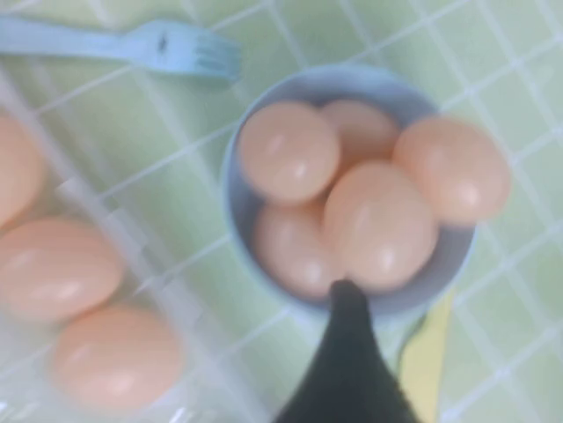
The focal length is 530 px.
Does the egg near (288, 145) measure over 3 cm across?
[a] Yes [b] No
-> [a] Yes
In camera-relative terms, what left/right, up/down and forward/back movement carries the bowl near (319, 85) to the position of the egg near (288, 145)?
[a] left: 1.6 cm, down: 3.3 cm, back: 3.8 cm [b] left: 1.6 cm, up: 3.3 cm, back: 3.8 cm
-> [a] left: 1.6 cm, down: 3.3 cm, back: 3.8 cm
